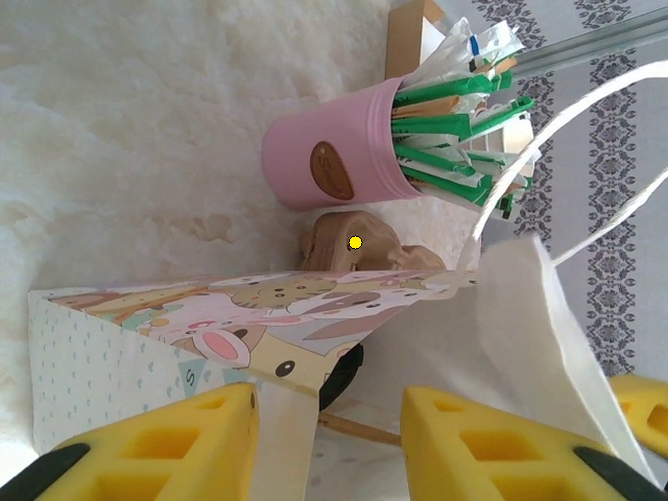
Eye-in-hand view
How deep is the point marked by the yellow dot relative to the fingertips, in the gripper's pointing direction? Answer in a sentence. Projected onto the approach axis, the distance from the fingertips to the point marked by the yellow dot comes to 30.6 cm.
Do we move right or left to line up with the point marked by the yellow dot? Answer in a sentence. From the hand's current position, the point marked by the yellow dot is to the right.
